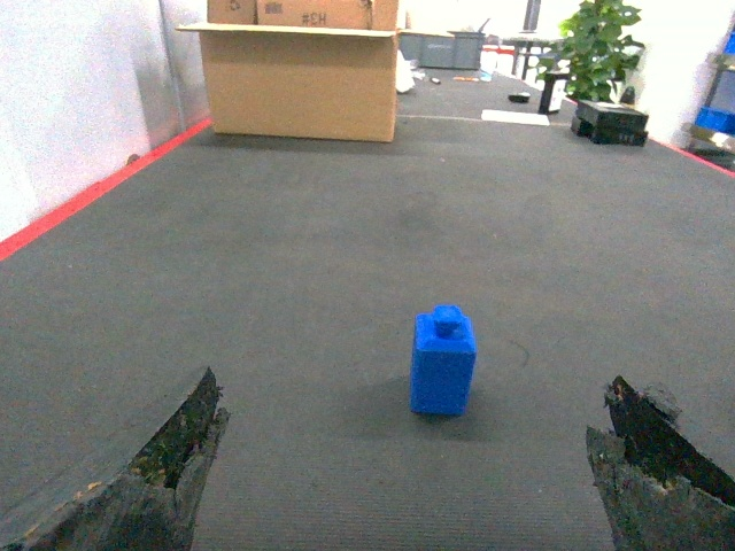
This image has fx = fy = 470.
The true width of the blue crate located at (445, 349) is 4.8 centimetres.
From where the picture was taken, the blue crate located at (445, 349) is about 35.4 centimetres away.
